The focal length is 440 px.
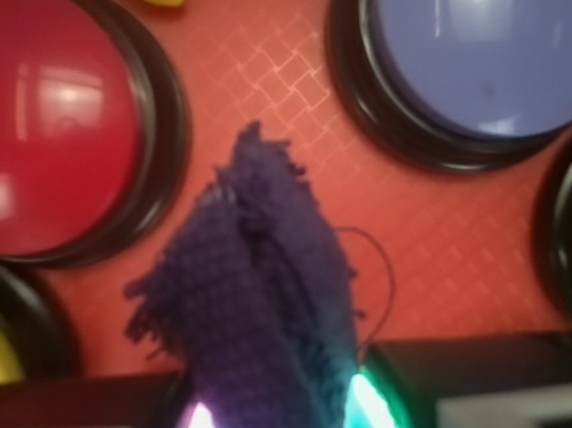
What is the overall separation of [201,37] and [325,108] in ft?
0.152

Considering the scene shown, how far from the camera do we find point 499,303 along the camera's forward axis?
0.497 ft

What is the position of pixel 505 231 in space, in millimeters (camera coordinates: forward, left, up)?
(151, -77, -6)

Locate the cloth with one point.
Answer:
[266,321]

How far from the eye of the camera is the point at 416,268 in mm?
150

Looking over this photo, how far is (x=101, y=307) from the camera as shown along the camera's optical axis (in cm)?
14.5

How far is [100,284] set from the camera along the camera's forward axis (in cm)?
14.4

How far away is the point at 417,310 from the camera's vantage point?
151 mm

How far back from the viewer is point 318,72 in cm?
14.6

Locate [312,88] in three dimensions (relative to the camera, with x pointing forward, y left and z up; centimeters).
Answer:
(14.6, -0.9, 4.2)

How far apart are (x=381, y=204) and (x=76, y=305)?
0.110 metres

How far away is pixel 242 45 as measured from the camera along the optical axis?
5.70 inches

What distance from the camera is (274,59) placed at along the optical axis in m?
0.145

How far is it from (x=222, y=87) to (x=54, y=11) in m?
0.053

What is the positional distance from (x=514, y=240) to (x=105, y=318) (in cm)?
14.6
